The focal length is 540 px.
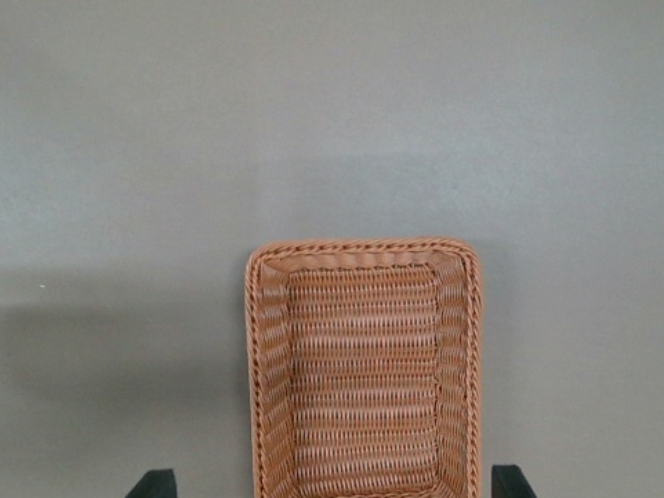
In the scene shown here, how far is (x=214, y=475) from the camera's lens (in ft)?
2.071

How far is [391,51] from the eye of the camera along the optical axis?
60.2 cm

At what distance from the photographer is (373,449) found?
0.620 m

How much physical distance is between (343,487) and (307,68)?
48.9cm

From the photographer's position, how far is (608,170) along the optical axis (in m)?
0.593

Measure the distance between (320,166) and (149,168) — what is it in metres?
0.193

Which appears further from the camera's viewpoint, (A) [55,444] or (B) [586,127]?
(A) [55,444]

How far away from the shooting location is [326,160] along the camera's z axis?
2.005ft

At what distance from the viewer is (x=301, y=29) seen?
1.991 feet

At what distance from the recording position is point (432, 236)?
0.607 metres

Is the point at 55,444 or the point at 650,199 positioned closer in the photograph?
the point at 650,199

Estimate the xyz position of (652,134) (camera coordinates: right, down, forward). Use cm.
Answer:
(36.5, -13.1, 58.9)

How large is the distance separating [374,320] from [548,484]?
0.963 feet

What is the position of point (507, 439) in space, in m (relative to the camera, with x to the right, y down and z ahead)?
(0.210, 0.228, 0.612)

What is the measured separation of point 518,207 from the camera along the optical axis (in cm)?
60.1

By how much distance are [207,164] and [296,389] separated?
0.907ft

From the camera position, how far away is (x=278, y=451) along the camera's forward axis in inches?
23.65

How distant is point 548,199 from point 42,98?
1.904ft

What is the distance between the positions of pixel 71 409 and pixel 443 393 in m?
0.437

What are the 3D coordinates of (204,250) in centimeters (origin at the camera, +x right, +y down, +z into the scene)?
(-14.4, 0.2, 62.2)

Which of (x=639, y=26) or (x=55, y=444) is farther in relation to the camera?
(x=55, y=444)
